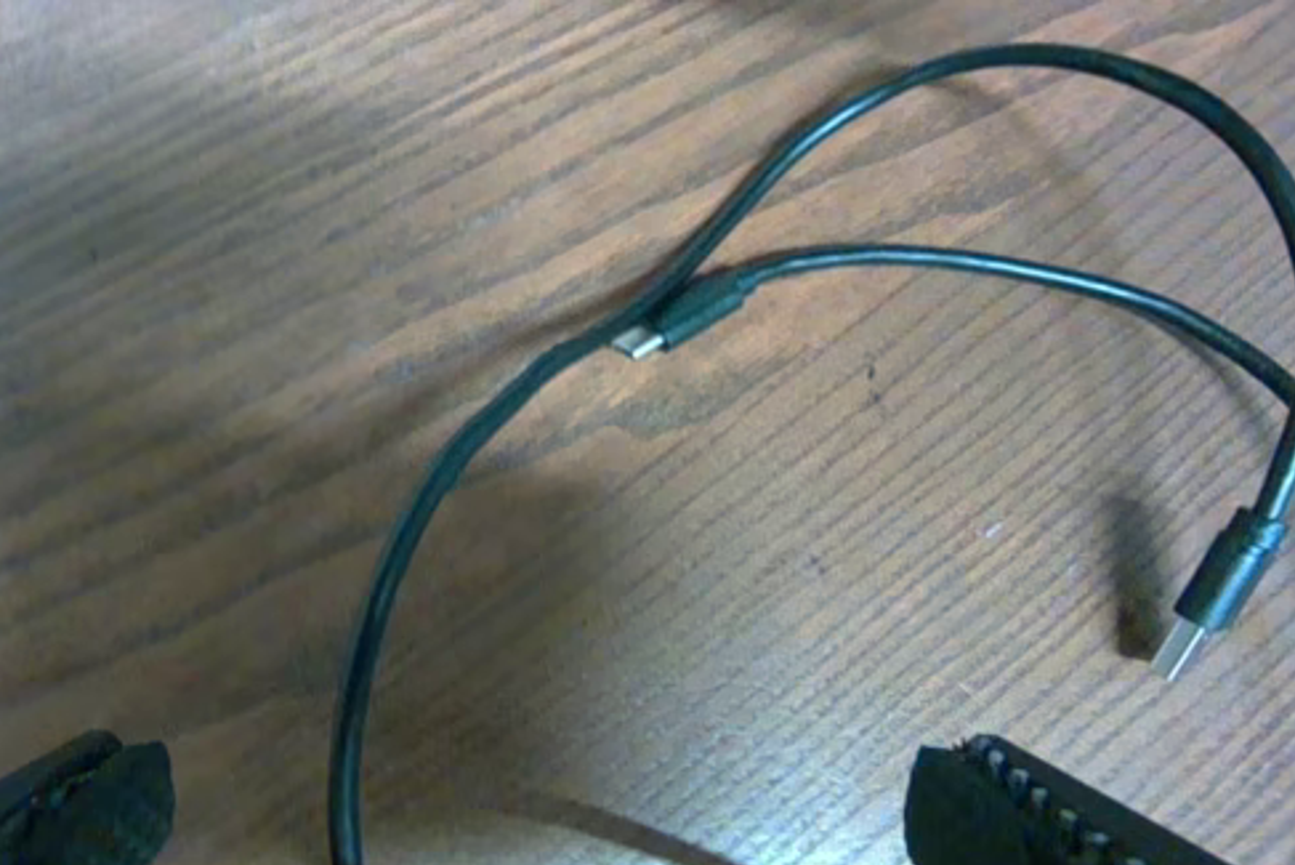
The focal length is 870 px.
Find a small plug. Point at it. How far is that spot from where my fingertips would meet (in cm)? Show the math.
Where the fingertips would meet: pixel (538, 787), depth ≈ 9.5 cm
Small plug: pixel (1245, 546), depth ≈ 16.2 cm
Ahead = object depth − fingertip depth = 16.2 − 9.5 = 6.7 cm
Right of the fingertips ≈ 13.3 cm
Down from the fingertips ≈ -2.1 cm
Distance = √(ahead² + right² + down²) = √(6.7² + 13.3² + (-2.1)²) = 15.0 cm
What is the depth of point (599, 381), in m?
0.180
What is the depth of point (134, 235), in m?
0.180
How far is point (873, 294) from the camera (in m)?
0.190
